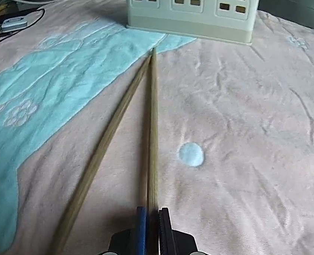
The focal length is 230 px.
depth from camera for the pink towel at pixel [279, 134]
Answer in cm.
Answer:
approximately 17.7 centimeters
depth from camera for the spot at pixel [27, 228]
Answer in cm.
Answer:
approximately 12.3 centimeters
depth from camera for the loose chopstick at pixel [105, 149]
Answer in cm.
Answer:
approximately 16.8 centimeters
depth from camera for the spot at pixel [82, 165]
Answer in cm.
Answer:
approximately 15.8 centimeters
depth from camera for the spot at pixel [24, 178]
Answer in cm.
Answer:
approximately 15.1 centimeters
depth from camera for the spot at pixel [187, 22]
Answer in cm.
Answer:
approximately 30.2 centimeters
